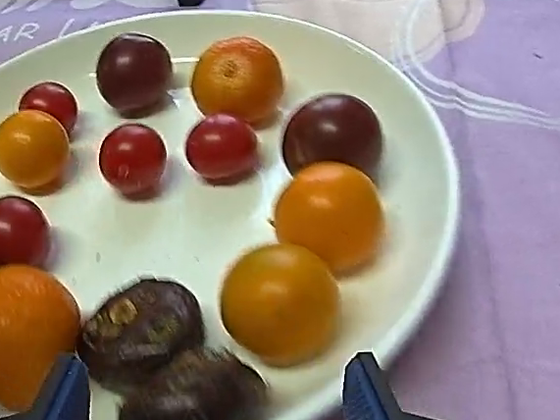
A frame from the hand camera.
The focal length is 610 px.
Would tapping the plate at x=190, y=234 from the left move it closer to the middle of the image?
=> yes
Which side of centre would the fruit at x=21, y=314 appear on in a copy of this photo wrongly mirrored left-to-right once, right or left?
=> right
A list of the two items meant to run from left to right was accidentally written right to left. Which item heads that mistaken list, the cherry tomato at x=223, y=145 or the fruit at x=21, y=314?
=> the cherry tomato
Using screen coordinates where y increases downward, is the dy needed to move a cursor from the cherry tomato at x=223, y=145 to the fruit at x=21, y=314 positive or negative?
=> positive
